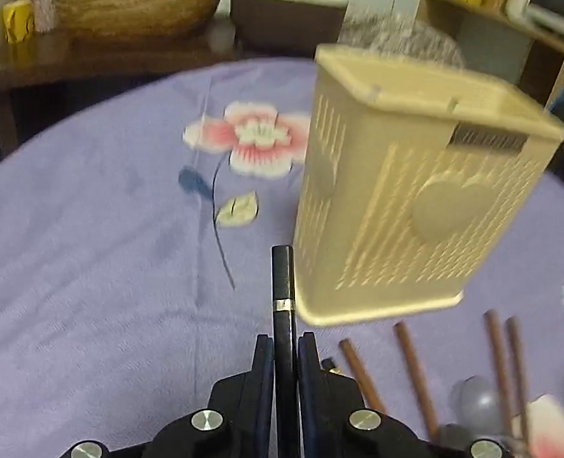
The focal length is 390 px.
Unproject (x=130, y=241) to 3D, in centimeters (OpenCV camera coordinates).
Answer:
(-11.0, 0.8, 27.0)

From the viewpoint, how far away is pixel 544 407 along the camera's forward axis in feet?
0.673

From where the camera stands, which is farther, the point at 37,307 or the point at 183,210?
the point at 183,210

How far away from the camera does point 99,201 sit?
29.7 centimetres

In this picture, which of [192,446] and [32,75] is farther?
[32,75]

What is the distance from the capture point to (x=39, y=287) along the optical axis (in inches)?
8.84

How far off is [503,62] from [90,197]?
1246 millimetres

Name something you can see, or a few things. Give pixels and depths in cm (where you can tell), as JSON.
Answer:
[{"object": "wooden basin", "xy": [139, 4], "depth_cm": 60.0}, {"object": "beige perforated utensil holder", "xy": [413, 201], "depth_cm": 18.2}, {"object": "black chopstick", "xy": [282, 278]}]

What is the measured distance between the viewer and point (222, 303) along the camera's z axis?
0.242 meters

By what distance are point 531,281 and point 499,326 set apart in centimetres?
8.0

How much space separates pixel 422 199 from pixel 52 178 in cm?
31.0

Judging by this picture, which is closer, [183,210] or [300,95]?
[183,210]

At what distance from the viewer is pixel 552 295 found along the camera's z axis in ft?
0.956

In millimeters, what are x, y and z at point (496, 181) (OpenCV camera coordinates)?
(114, -26, 185)

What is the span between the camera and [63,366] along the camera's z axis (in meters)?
0.188

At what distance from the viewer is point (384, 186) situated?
0.559ft

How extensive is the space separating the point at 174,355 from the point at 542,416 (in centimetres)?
24.5

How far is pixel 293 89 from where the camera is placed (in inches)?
20.29
